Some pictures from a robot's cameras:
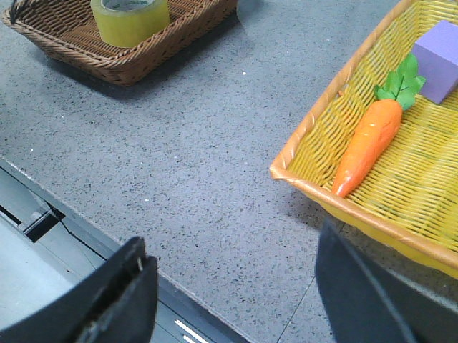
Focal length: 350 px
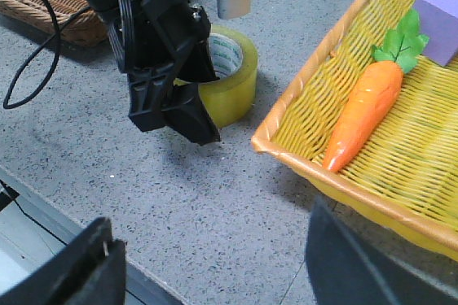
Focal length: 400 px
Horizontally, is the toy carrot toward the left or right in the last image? right
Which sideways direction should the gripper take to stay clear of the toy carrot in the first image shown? left
